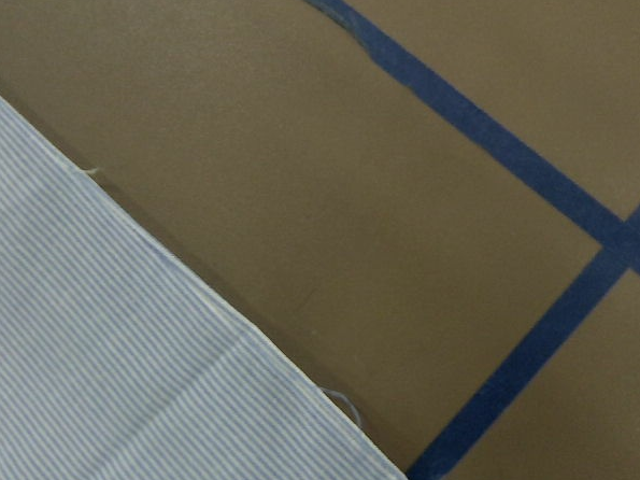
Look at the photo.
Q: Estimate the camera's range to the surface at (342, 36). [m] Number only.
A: 0.172
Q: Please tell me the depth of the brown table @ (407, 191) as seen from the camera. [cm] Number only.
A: 16.6
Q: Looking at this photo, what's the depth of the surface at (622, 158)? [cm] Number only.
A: 15.8
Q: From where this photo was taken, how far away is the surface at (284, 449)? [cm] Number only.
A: 16.4
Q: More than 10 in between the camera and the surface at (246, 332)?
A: nope
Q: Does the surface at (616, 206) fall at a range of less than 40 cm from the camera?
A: yep
